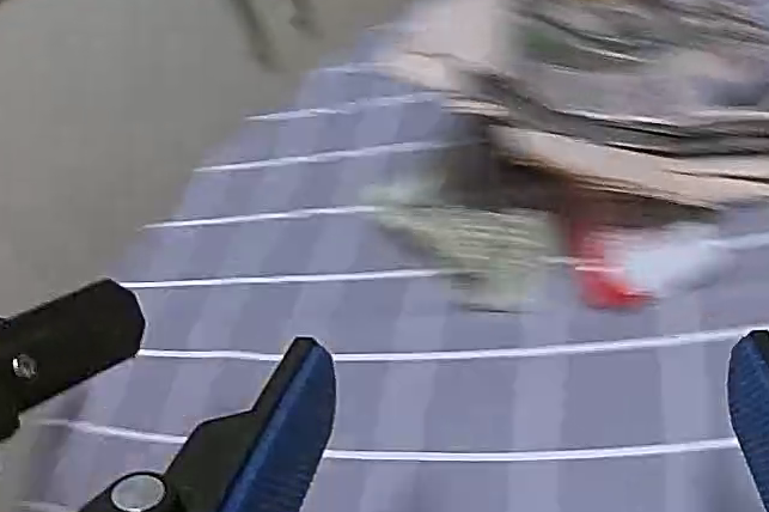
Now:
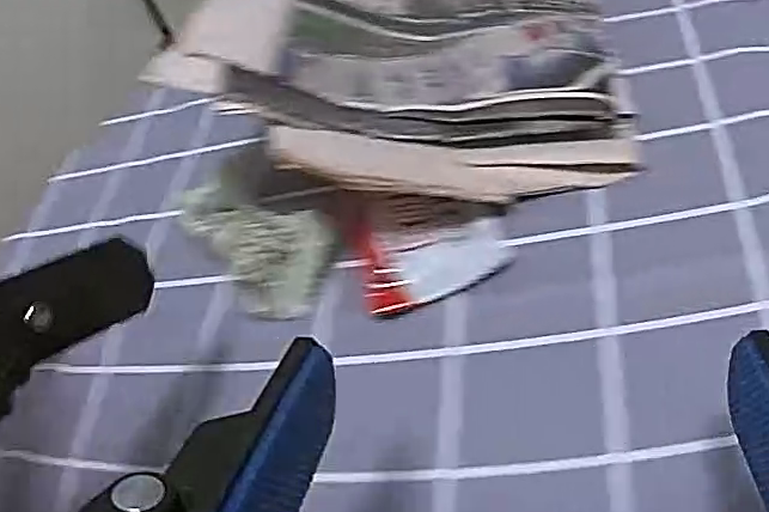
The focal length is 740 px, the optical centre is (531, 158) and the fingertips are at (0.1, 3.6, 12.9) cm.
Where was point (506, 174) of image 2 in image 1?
[714, 183]
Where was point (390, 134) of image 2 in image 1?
[605, 140]
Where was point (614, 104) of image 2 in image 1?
out of view
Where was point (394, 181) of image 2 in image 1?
[626, 183]
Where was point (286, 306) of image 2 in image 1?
[500, 297]
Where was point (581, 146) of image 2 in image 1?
out of view
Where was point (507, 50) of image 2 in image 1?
[704, 73]
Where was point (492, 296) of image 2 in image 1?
[710, 291]
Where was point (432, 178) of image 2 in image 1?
[655, 183]
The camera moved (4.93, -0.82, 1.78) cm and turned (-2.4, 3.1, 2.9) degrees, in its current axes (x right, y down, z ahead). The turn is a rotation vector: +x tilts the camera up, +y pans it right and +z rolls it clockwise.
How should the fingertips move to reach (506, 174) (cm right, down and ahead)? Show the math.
Same point in image 1: (714, 183)
Lens distortion: small
With the camera's turn undone = (714, 183) rotated by (2.4, -3.1, -2.9) degrees = (672, 144)
Shift in x = 672 − 506 = 166 px
Pixels from centre = 672 − 531 = 141 px
Depth = (focal length × move right − pixels from centre × move ahead) / shift = (740 × 4.93 − 141 × 1.78) / 166 = (3648.2 − 250.98) / 166 = 3397.22 / 166 = 20.5 cm
Right of the camera = (x − centre x) × depth / focal length = (506 − 531) × 20.5 / 740 = -0.7 cm
Down from the camera = (y − centre y) × depth / focal length = (174 − 158) × 20.5 / 740 = 0.4 cm
From the fingertips = (right, down, depth) − fingertips = (-0.7, 0.4, 20.5) − (0.1, 3.6, 12.9) = (-0.8, -3.2, 7.6) cm
Between the fingers? no
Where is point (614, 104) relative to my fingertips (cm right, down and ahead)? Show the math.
Same point in image 1: out of view, so can't triangulate
Depth by eye ≈ 21.0 cm
Right of the camera = (x − centre x) × depth / focal length = (614 − 531) × 21.0 / 740 = 2.4 cm
Down from the camera = (y − centre y) × depth / focal length = (104 − 158) × 21.0 / 740 = -1.5 cm
From the fingertips = (right, down, depth) − fingertips = (2.4, -1.5, 21.0) − (0.1, 3.6, 12.9) = (2.3, -5.1, 8.1) cm
Between the fingers? no
